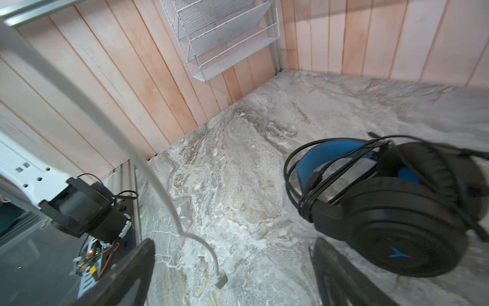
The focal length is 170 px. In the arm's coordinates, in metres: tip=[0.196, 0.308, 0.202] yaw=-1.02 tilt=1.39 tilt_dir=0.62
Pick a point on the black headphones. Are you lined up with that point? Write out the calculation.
Black headphones: at (403, 215)
Going straight down, the gripper lands: below the image
Error right in the image ≈ 0.135 m
Error up in the image ≈ 0.045 m
Image right, in the arm's axes = (cos(yaw), sin(yaw)) = (cos(-1.02), sin(-1.02)) = (0.523, -0.852)
Image up, in the arm's axes = (-sin(yaw), cos(yaw)) = (0.852, 0.523)
Move = error right × image right + error up × image up = 0.135 × (0.523, -0.852) + 0.045 × (0.852, 0.523) = (0.109, -0.091) m
New position = tip + move = (0.196, 0.308) + (0.109, -0.091) = (0.305, 0.217) m
Length of the move = √(0.109² + (-0.091)²) = 0.142 m
Lined up (within 0.02 m)? 0.142 ≥ 0.02, so no
